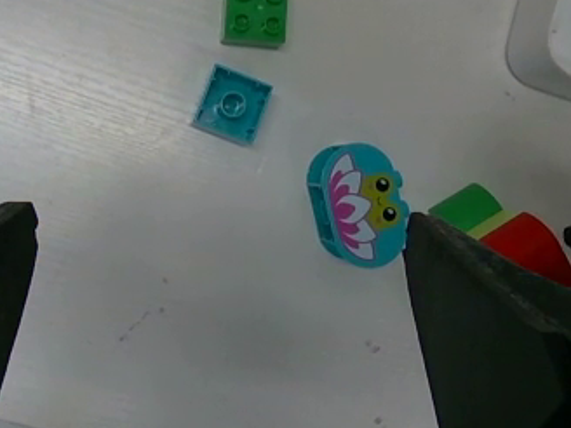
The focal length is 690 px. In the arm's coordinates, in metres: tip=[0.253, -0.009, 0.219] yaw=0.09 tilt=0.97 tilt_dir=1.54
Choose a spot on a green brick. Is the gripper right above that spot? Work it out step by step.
Green brick: pixel (256, 2)
Where the gripper would land: (163, 208)
Error right in the picture ≈ 0.044 m
Error up in the picture ≈ 0.105 m
Picture right, in the arm's axes = (cos(yaw), sin(yaw)) = (cos(0.09), sin(0.09)) = (0.996, 0.090)
Picture up, in the arm's axes = (-sin(yaw), cos(yaw)) = (-0.090, 0.996)
Move = error right * picture right + error up * picture up = 0.044 * (0.996, 0.090) + 0.105 * (-0.090, 0.996) = (0.034, 0.109) m
Target = tip + move = (0.253, -0.009) + (0.034, 0.109) = (0.287, 0.100) m
Distance to move = sqrt(0.034^2 + 0.109^2) = 0.114 m
Lined up (within 0.02 m)? 0.114 >= 0.02, so no
